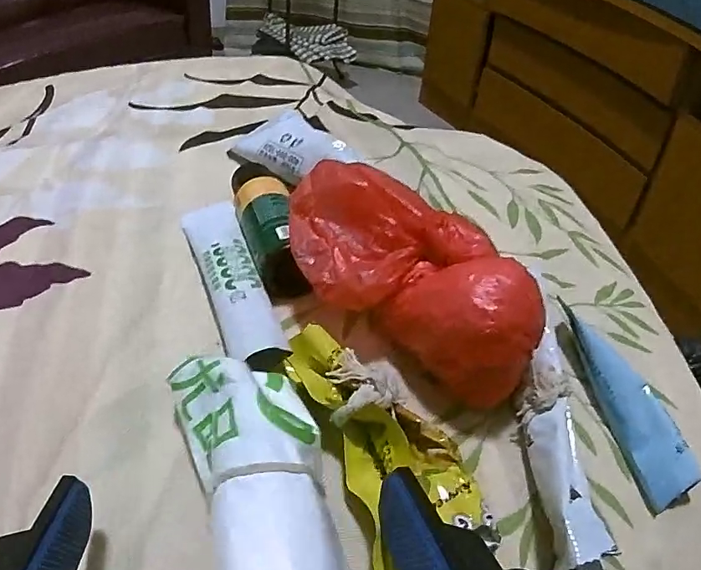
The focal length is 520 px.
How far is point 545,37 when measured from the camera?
4.242 ft

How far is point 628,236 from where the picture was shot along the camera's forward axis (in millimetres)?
1243

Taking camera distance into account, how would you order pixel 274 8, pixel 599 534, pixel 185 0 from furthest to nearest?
pixel 274 8
pixel 185 0
pixel 599 534

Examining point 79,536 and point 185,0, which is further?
point 185,0

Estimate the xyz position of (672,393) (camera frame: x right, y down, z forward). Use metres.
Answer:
(0.136, 0.038, 0.179)

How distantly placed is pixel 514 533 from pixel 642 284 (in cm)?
133.8

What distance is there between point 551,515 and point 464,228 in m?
0.092

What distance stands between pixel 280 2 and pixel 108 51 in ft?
2.584

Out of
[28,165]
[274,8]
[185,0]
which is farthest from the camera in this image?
[274,8]

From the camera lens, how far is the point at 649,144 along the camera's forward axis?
110.8 centimetres

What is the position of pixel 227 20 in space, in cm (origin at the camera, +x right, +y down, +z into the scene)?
(-49.3, -123.0, 209.4)

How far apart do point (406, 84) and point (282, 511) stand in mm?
2192

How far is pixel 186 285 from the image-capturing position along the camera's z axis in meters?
0.183

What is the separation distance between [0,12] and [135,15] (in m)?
0.529

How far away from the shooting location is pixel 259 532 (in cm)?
9.8

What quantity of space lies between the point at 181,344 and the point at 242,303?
24 mm

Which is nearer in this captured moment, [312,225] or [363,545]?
[363,545]

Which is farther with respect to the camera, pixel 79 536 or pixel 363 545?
pixel 363 545

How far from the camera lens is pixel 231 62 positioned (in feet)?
1.394

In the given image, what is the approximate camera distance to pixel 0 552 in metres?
0.066

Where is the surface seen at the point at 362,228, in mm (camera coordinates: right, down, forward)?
(4, -18, 167)

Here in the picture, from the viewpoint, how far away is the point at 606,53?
110.8cm

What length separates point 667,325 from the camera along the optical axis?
118.0cm
